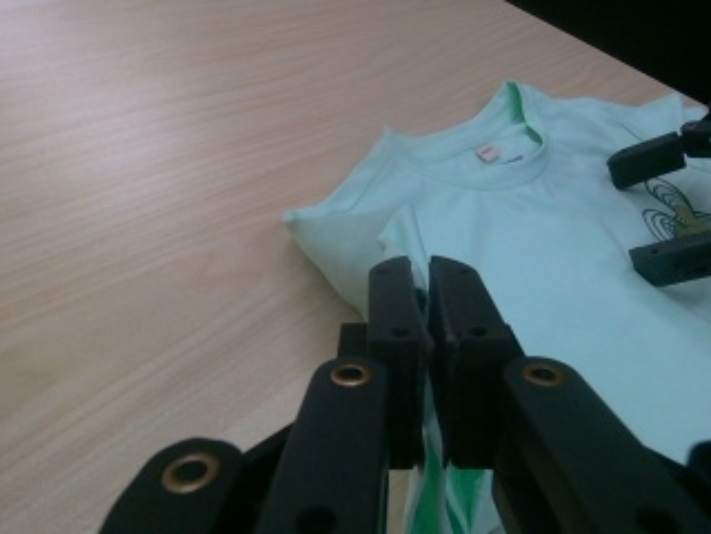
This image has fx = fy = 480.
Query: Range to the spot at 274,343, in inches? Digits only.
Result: 7.4
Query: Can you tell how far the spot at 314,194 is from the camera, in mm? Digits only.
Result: 248
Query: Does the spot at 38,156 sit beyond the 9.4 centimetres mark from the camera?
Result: yes
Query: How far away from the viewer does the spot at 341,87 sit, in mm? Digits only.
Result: 324
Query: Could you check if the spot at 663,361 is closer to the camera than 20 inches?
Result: yes
